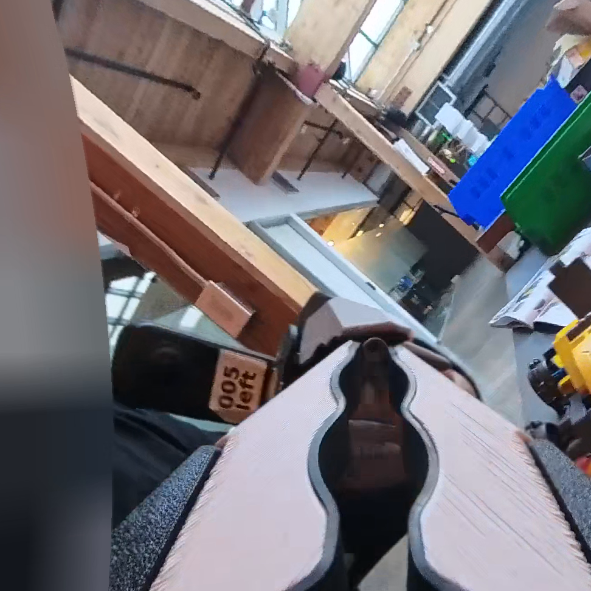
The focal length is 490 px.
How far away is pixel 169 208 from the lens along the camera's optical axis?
3.977 feet

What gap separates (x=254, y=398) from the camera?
289 mm

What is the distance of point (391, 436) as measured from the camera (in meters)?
0.238

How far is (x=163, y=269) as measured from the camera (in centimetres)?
122.8

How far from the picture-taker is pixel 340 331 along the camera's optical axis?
0.172 metres

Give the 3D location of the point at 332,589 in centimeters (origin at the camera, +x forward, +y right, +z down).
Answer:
(6.3, 0.5, 4.3)

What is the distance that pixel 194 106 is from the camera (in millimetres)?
5029

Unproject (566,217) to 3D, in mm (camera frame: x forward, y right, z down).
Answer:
(664, 380, -103)

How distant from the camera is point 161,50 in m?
4.370

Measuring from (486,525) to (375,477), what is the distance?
193 mm

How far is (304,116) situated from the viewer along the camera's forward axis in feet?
18.072

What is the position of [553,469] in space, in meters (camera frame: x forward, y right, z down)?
(0.078, 0.047, 0.032)

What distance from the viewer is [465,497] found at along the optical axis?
75 millimetres
